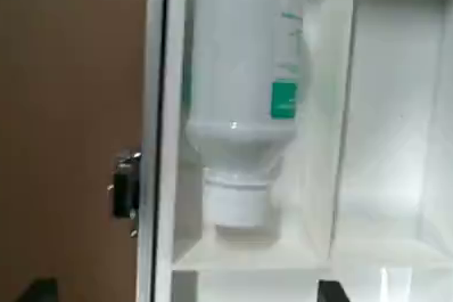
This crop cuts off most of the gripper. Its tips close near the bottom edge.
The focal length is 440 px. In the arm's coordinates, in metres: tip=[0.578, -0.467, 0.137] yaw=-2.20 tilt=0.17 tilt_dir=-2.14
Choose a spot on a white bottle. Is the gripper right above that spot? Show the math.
White bottle: at (248, 7)
Going straight down, the gripper lands at: (184, 264)
Error right in the picture: about 0.023 m
Error up in the picture: about 0.099 m
Picture right, in the arm's axes = (cos(yaw), sin(yaw)) = (cos(-2.20), sin(-2.20)) = (-0.589, -0.808)
Picture up, in the arm's axes = (-sin(yaw), cos(yaw)) = (0.808, -0.589)
Move = error right * picture right + error up * picture up = 0.023 * (-0.589, -0.808) + 0.099 * (0.808, -0.589) = (0.066, -0.077) m
Target = tip + move = (0.578, -0.467) + (0.066, -0.077) = (0.644, -0.544) m
Length of the move = sqrt(0.066^2 + (-0.077)^2) = 0.101 m
Lined up (within 0.02 m)? 0.101 >= 0.02, so no
